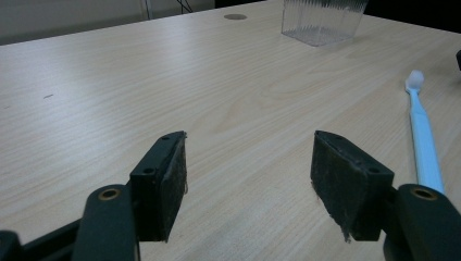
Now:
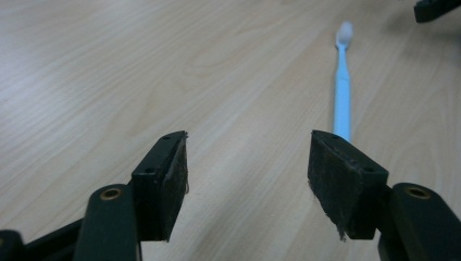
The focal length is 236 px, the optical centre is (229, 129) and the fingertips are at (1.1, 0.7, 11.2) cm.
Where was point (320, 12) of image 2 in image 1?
[386, 66]
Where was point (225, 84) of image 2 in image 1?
[300, 106]
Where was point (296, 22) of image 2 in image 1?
[363, 70]
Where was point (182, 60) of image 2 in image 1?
[259, 86]
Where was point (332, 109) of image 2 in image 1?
[411, 138]
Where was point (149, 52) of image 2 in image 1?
[230, 78]
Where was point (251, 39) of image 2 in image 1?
[322, 78]
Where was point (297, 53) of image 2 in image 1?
[367, 92]
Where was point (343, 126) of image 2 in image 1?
[427, 155]
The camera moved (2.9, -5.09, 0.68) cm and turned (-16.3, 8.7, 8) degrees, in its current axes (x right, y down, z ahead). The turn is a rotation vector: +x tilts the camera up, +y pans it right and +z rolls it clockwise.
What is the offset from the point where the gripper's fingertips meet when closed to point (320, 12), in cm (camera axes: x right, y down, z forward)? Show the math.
In image 1: (386, 66)
Lens distortion: small
Corrected for the turn = (386, 66) rotated by (16.3, -8.7, -8) degrees = (340, -26)
Parallax in y = -26 - 12 = -38 px
Pixels from centre = -26 - 129 = -155 px
Depth = (focal length * move down - pixels from centre * move ahead) / parallax = (236 * (-5.09) - (-155) * 0.68) / (-38) = (-1201.24 - (-105.4)) / (-38) = -1095.84 / (-38) = 28.8 cm
Right of the camera: about 11.2 cm
Down from the camera: about -14.4 cm
From the fingertips = (right, down, depth) - fingertips = (11.2, -14.4, 28.8) - (1.1, 0.7, 11.2) = (10.1, -15.1, 17.6) cm
Between the fingers? no
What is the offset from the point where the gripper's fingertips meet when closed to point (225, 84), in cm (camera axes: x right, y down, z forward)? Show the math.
In image 1: (300, 106)
Lens distortion: small
Corrected for the turn = (300, 106) rotated by (16.3, -8.7, -8) degrees = (257, 29)
Parallax in y = 29 - 84 = -55 px
Pixels from centre = 29 - 129 = -100 px
Depth = (focal length * move down - pixels from centre * move ahead) / parallax = (236 * (-5.09) - (-100) * 0.68) / (-55) = (-1201.24 - (-68)) / (-55) = -1133.24 / (-55) = 20.6 cm
Right of the camera = (x - centre x) * depth / focal length = (225 - 229) * 20.6 / 236 = -0.3 cm
Down from the camera = (y - centre y) * depth / focal length = (84 - 129) * 20.6 / 236 = -3.9 cm
From the fingertips = (right, down, depth) - fingertips = (-0.3, -3.9, 20.6) - (1.1, 0.7, 11.2) = (-1.4, -4.6, 9.4) cm
Between the fingers? no
